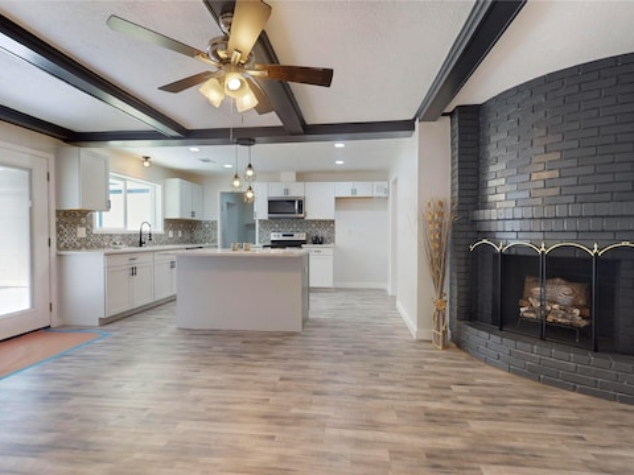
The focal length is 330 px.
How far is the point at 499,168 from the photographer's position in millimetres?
3026

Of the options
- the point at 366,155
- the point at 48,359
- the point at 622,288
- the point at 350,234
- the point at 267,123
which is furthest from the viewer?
the point at 350,234

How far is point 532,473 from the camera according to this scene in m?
1.63

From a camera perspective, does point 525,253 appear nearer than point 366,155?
Yes

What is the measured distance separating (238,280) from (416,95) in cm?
280

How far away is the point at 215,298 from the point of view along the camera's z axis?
4.04m

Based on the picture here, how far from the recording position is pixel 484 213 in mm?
3110

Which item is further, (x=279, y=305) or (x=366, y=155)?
(x=366, y=155)

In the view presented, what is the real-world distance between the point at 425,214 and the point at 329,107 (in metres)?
1.51

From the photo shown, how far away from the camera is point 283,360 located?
3046 mm

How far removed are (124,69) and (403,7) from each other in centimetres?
216

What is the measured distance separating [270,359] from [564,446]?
222cm

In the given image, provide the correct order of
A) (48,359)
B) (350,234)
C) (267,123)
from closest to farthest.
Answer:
1. (48,359)
2. (267,123)
3. (350,234)

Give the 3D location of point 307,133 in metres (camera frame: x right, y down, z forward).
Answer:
(-0.12, -1.24, 3.95)

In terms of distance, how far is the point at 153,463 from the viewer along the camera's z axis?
1733 millimetres

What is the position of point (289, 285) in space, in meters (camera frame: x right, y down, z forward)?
(-0.32, 0.57, 3.92)

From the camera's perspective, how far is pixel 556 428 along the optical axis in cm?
199

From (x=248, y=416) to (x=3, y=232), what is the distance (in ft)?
11.6

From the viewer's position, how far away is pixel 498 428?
1989 mm

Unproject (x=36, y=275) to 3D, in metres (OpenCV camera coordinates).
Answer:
(-3.34, 0.45, 4.00)

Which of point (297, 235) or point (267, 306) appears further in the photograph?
point (297, 235)

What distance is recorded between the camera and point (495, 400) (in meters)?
2.31

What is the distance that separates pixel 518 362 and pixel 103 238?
5.48 metres
